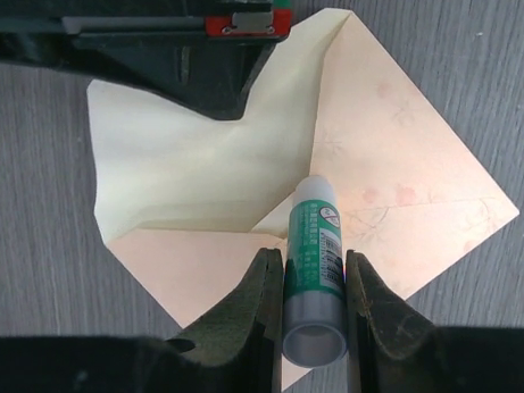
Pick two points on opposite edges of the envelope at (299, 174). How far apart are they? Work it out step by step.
Physical size ≈ 18.2 cm
Edge pixels: (102, 236), (449, 127)
Apparent size = √((449 − 102)² + (236 − 127)²) = 364 px
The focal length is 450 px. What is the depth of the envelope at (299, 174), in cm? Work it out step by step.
Depth = focal length × physical size ÷ apparent size = 450 × 18.2 ÷ 364 = 22.5 cm
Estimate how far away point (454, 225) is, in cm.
21.0
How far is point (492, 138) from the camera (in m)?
0.197
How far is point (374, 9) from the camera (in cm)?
18.7
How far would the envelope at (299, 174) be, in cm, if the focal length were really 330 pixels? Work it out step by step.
Depth = focal length × physical size ÷ apparent size = 330 × 18.2 ÷ 364 = 16.5 cm
